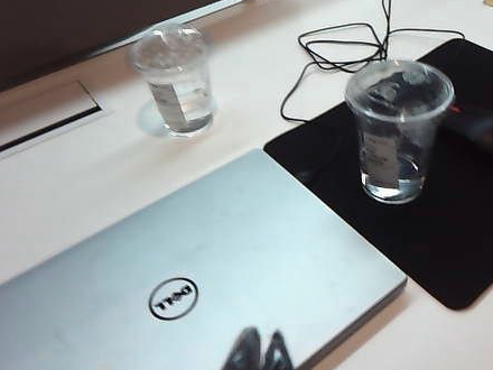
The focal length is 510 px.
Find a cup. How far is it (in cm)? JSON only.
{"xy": [399, 100], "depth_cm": 44.6}
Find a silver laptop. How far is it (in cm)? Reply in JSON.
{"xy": [126, 324], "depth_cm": 41.6}
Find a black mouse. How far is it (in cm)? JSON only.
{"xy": [489, 130], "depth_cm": 54.9}
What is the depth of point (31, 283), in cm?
45.1
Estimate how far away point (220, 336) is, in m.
0.403
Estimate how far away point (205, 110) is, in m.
0.611
